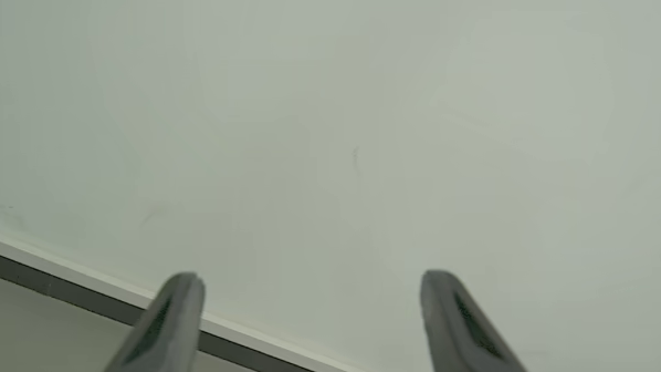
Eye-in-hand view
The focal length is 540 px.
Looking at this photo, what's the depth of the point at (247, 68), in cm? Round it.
I'd say 61 cm.
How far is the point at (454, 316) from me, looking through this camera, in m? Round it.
Roughly 0.09 m from the viewpoint.
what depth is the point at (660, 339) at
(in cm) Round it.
Depth: 75 cm.
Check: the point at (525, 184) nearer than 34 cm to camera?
no
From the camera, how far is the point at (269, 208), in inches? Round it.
Its depth is about 27 in.
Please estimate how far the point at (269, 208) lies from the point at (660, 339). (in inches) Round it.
My estimate is 23 in.
